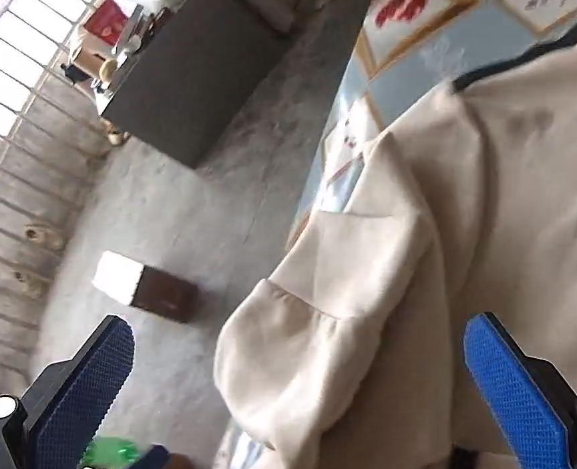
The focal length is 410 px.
### I'd like the distance from the camera to the spot at pixel <148, 161>. Roughly is fine.
It's about 173 centimetres away.

### Say the depth of the spot at pixel <450, 72>. Roughly is fine.
I'd estimate 30 centimetres.

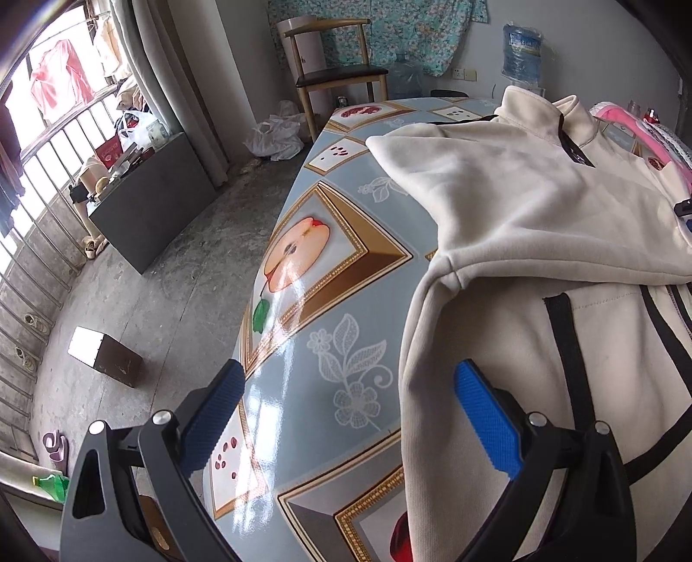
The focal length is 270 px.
### I'd like the distance from the camera to the cream zip-up jacket at <519, 207>. Roughly is fine.
It's about 15 centimetres away.

### Say the depth of the table at <312, 276>. Roughly is fine.
I'd estimate 17 centimetres.

